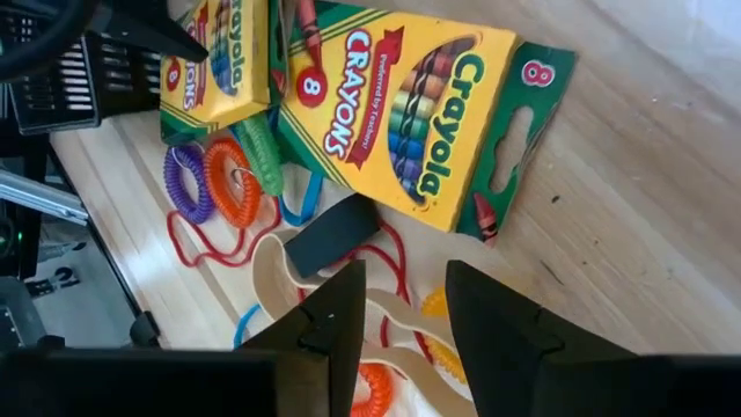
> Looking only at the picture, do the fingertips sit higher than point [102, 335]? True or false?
True.
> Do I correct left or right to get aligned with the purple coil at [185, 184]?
The purple coil at [185, 184] lies to the gripper's left.
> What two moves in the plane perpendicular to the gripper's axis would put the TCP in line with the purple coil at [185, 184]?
The sideways and vertical offset from the gripper's axis to the purple coil at [185, 184] is 141 millimetres left and 21 millimetres down.
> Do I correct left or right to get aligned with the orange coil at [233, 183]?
The orange coil at [233, 183] lies to the gripper's left.
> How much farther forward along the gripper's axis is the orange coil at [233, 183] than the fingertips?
In the gripper's forward direction, the gap from the tips to the orange coil at [233, 183] measures 121 millimetres.
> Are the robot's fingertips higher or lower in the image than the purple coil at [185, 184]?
In the image, the robot's fingertips appear lower than the purple coil at [185, 184].
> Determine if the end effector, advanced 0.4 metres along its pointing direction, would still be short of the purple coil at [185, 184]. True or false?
False
